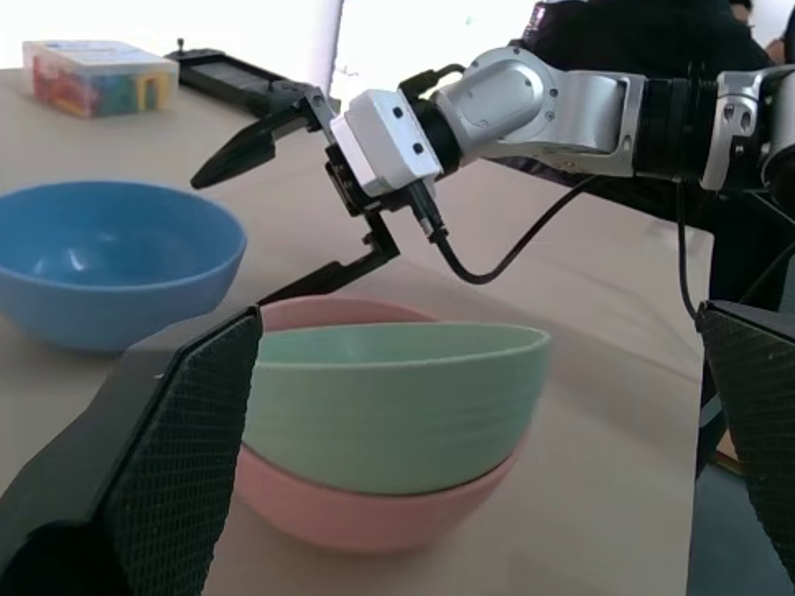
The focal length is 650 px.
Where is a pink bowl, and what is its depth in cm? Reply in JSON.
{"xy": [325, 517], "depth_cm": 21.0}
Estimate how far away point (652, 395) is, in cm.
39.7
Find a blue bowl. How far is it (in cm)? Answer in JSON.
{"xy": [91, 265], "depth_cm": 37.0}
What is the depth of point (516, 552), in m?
0.265
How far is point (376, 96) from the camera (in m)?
0.339
